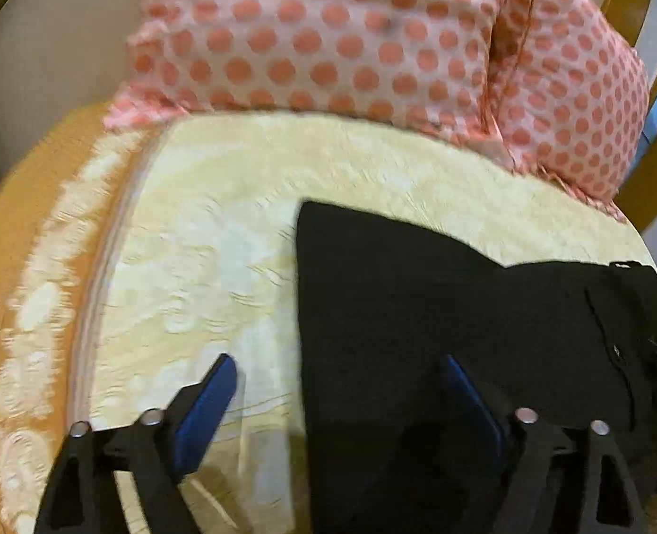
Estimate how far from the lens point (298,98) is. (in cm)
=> 27.6 centimetres
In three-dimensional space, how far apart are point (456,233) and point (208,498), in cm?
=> 23.5 centimetres
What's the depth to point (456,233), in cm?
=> 21.4 centimetres
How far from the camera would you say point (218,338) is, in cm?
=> 13.2 centimetres
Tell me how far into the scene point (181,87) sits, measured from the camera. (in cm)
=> 24.8 centimetres
